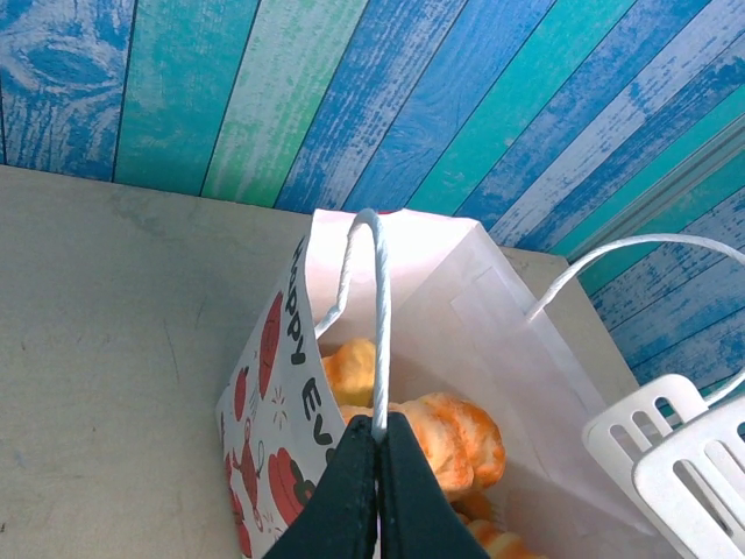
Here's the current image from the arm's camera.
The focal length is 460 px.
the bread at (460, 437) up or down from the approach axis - down
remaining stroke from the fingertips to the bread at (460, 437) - 11.7cm
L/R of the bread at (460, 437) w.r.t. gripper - right
